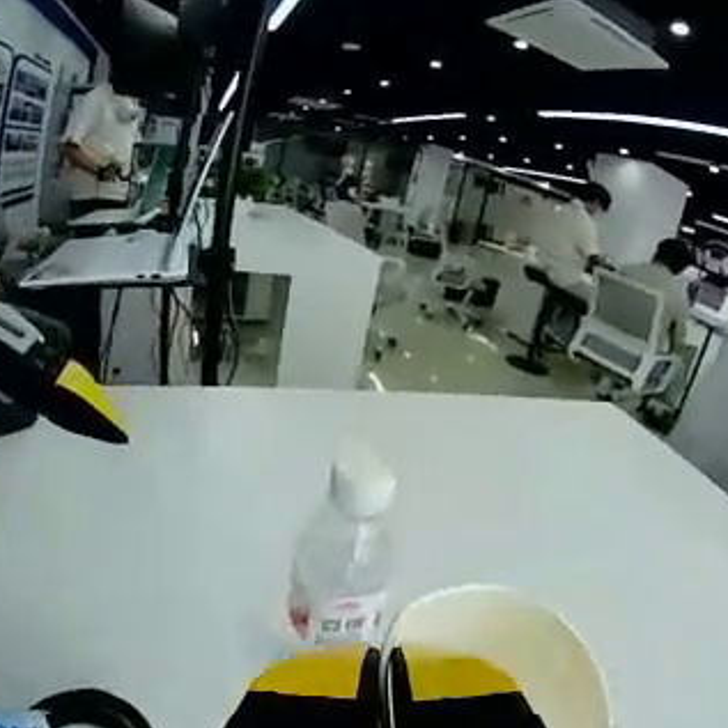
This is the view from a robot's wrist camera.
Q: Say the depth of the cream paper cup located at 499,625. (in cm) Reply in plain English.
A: The cream paper cup located at 499,625 appears at a camera distance of 13.9cm.
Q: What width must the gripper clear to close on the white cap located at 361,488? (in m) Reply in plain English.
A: Side to side, the width of the white cap located at 361,488 is about 0.042m.
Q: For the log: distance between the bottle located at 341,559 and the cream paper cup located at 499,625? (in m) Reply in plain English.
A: The bottle located at 341,559 and the cream paper cup located at 499,625 are 0.166m apart.
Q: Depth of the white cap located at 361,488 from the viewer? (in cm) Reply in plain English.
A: The depth of the white cap located at 361,488 is 28.9cm.
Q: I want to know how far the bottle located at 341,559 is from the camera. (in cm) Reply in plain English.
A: The estimated depth of the bottle located at 341,559 from the camera is 29.3cm.
